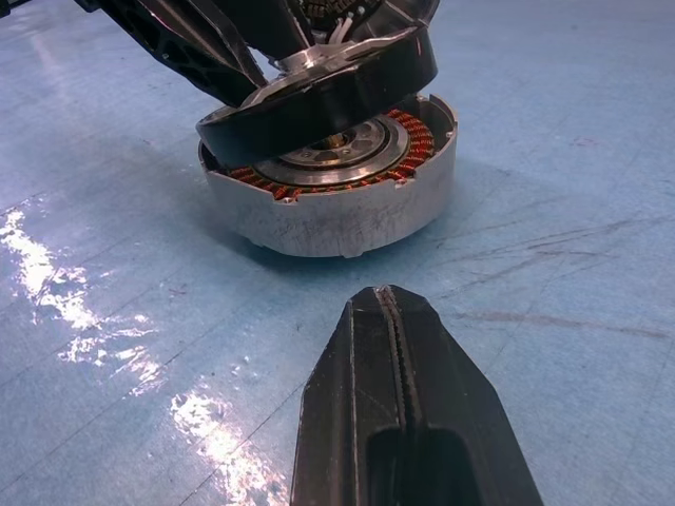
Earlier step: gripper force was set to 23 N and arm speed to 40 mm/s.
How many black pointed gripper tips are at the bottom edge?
There is one black pointed gripper tip at the bottom edge.
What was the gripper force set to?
23 N
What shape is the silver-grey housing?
Round, like a shallow cylinder
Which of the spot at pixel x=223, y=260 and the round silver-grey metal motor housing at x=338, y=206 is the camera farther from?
spot at pixel x=223, y=260
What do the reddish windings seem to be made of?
Copper wire
